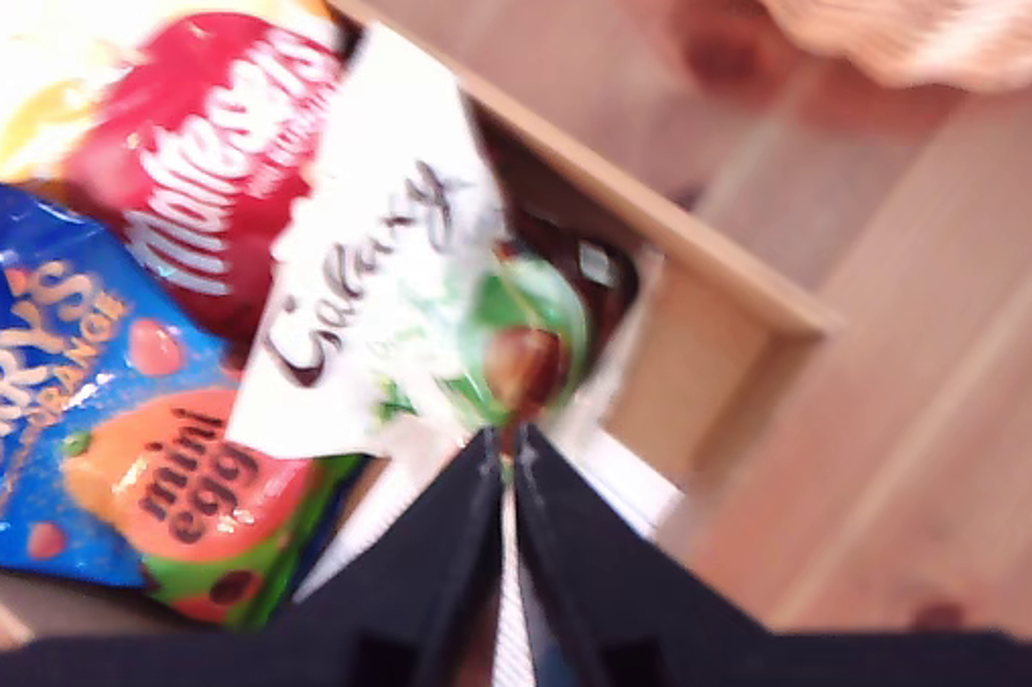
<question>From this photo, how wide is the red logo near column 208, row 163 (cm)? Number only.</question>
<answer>6</answer>
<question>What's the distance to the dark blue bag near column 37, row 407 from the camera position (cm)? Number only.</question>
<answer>26</answer>
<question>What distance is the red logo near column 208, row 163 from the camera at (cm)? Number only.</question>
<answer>25</answer>
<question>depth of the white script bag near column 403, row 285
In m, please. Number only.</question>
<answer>0.25</answer>
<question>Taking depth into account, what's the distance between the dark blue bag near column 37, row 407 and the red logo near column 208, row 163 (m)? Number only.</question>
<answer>0.08</answer>
